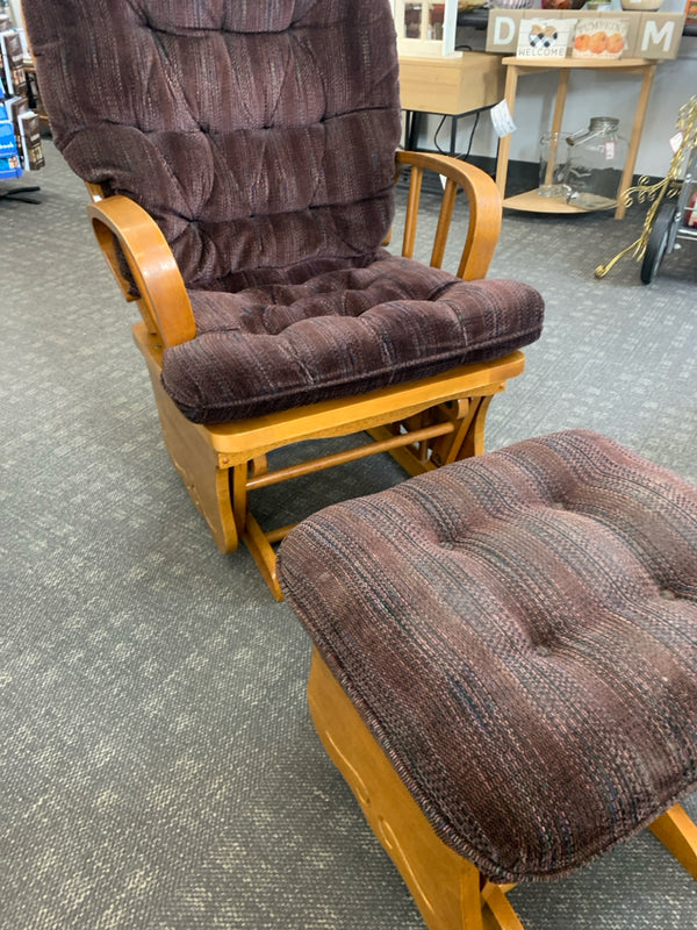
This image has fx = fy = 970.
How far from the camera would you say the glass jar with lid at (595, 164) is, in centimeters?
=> 294.7
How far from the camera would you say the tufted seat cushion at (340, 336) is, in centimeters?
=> 138.0
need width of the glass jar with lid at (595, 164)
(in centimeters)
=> 16.9
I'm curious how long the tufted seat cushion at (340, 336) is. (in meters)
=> 0.559
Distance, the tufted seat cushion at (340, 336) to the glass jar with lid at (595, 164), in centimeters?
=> 189.1
